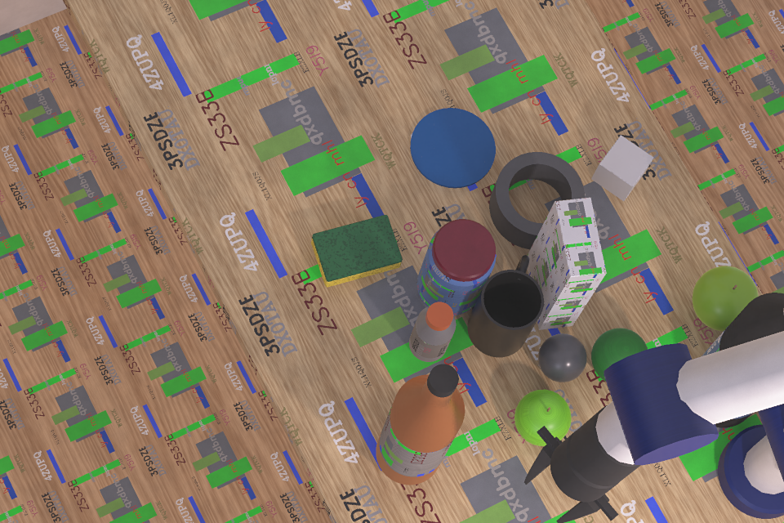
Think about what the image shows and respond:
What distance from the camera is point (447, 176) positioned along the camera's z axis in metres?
2.276

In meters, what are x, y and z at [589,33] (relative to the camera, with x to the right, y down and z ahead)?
(0.248, -0.286, 2.369)

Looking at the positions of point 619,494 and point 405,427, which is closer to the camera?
point 405,427

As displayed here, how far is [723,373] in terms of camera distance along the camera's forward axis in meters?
1.659

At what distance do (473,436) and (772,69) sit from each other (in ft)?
4.863

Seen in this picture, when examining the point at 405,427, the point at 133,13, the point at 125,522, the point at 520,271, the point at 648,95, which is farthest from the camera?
the point at 648,95

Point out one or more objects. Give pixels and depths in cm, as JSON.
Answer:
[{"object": "mug", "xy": [507, 309], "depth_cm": 222.7}, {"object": "sponge", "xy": [356, 250], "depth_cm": 220.8}]

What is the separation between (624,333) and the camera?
2173 millimetres

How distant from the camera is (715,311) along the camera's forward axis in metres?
2.196

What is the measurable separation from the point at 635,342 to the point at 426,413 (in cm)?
34.2

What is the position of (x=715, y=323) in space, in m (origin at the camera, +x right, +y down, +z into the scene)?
(0.380, 0.072, 2.206)

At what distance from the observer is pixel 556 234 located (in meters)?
2.089

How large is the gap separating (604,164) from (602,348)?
23.3 centimetres

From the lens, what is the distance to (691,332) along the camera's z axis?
2.246 m

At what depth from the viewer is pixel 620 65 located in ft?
7.737

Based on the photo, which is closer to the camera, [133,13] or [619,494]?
[619,494]

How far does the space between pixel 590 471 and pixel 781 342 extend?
0.787ft

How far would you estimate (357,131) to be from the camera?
228.8 centimetres
